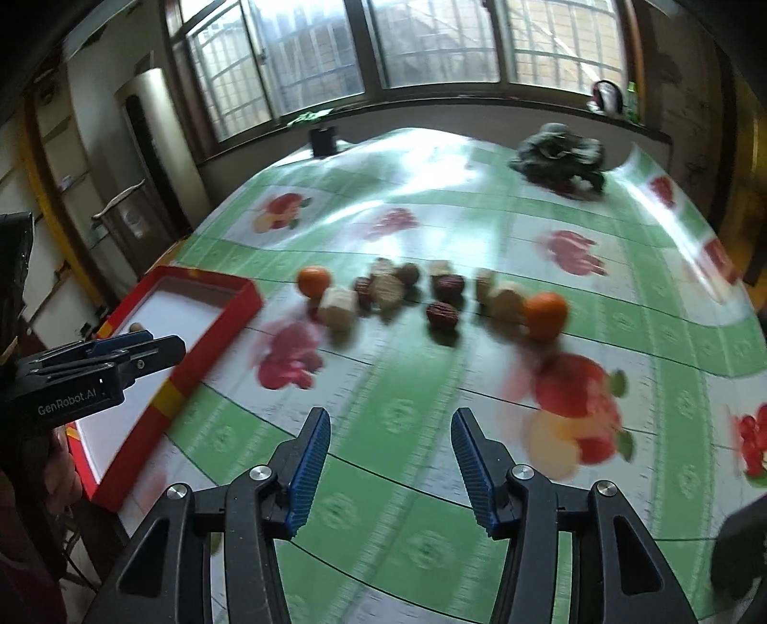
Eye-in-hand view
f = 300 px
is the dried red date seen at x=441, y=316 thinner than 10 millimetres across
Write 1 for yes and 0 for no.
0
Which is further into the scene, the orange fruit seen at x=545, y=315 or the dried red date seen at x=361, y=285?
the dried red date
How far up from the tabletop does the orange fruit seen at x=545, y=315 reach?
around 31 millimetres
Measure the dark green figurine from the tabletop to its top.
around 81 millimetres
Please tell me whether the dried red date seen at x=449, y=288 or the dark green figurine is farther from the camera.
the dark green figurine
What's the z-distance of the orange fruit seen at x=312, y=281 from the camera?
around 251 millimetres
